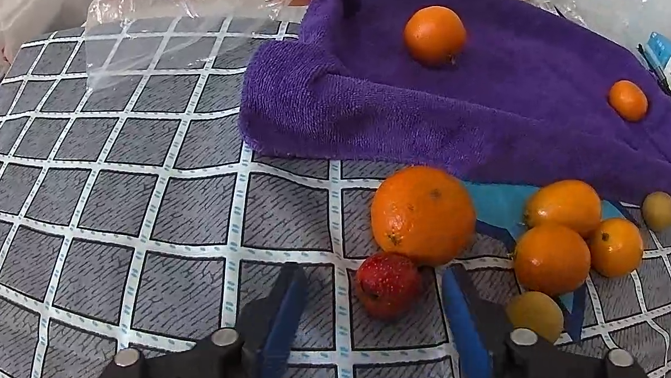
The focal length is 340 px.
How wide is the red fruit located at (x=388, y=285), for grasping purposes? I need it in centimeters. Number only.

2.4

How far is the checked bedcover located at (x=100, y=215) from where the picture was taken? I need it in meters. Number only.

0.119

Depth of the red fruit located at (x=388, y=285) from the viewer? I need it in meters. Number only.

0.112

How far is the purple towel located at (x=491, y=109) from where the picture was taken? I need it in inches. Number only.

5.9

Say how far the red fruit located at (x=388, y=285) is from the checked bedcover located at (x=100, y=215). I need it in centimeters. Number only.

13.0

